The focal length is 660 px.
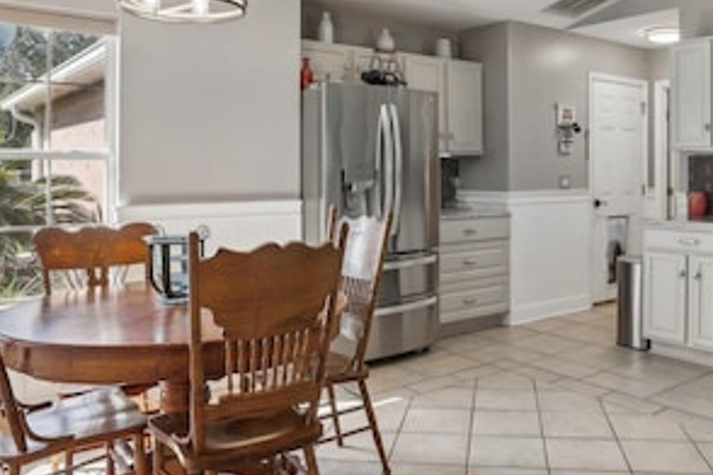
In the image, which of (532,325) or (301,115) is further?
(532,325)

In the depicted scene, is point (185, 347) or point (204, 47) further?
point (204, 47)

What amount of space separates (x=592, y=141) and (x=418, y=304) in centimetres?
244

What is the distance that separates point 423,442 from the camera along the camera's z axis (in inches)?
125

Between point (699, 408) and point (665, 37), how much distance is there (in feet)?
11.8

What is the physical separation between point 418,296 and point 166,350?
2.72m

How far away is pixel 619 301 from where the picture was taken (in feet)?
14.9

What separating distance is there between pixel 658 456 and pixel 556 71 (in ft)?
11.5

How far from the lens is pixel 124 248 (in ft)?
10.2

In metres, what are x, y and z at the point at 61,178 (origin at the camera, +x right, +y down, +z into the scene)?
(-1.53, -0.34, 3.74)

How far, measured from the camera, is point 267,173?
14.0ft

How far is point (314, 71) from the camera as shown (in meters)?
4.65

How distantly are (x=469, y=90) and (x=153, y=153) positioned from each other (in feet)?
8.50

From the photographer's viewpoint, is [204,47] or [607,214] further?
[607,214]

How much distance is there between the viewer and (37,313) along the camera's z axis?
8.02 feet

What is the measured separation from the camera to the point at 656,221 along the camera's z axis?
165 inches

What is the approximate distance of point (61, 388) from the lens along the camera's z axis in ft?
12.2

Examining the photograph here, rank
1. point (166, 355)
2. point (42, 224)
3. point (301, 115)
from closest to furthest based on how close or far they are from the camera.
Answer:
point (166, 355), point (42, 224), point (301, 115)

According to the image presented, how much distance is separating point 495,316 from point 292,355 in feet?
11.1

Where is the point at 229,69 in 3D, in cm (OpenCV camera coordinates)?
(-75, -103, 406)

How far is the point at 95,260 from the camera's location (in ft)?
9.94

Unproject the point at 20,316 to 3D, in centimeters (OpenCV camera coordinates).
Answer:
(-110, 25, 242)

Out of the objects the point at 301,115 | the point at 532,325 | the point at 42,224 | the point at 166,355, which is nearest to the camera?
the point at 166,355
